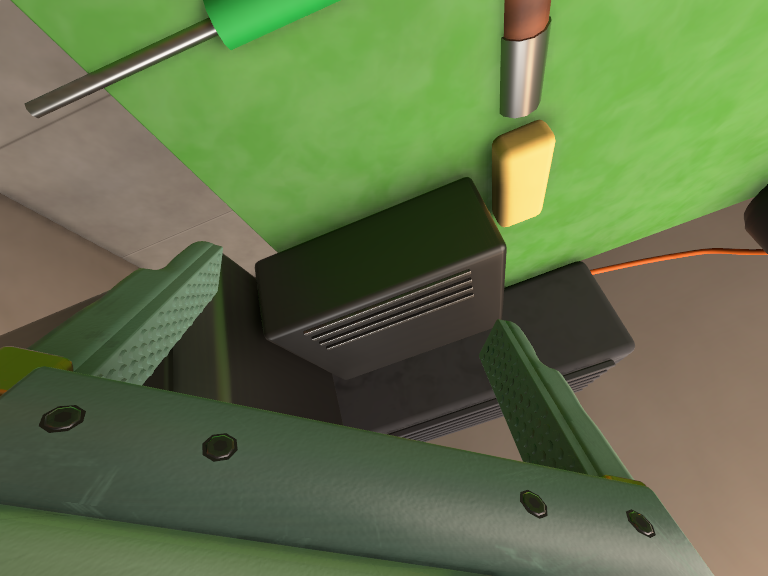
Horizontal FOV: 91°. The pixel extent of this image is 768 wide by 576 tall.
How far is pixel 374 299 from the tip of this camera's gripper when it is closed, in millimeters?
219

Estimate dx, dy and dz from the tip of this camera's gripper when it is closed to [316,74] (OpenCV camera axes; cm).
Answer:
(-3.9, -15.7, 11.3)

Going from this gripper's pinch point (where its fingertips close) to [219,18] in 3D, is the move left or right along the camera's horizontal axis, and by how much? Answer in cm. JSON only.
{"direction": "left", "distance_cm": 8.3}

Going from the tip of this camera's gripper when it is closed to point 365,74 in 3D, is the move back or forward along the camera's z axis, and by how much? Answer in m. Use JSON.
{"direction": "forward", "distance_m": 0.123}

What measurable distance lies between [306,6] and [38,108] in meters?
0.18

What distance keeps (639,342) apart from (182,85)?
4.798 feet

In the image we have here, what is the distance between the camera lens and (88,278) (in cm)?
126.0

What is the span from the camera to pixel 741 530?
40.40 inches

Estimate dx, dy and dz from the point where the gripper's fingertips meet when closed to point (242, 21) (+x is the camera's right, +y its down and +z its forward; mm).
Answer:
(-71, -158, 62)

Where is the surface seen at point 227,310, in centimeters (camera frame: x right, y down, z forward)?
(-14.9, 2.1, 35.9)

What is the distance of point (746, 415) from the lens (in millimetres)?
1121

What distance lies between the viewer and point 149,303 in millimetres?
98

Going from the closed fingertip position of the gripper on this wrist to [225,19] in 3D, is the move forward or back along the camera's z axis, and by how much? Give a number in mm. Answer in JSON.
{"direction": "forward", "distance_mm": 60}

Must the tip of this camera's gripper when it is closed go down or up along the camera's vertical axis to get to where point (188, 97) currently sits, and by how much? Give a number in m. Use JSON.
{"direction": "up", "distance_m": 0.136}

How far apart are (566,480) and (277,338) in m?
0.35

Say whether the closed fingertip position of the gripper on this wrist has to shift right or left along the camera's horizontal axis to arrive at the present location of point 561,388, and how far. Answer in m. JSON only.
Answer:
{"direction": "right", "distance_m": 0.066}

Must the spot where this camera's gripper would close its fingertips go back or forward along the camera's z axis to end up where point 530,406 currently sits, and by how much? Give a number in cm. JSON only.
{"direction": "back", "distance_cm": 3.3}

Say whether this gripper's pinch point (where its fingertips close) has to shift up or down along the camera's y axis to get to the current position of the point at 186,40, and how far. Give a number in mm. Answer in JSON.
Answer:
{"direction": "up", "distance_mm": 153}

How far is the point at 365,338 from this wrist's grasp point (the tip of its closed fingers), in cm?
30.6

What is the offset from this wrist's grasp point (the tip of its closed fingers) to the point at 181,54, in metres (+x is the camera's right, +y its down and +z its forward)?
(-0.116, -0.151, 0.080)
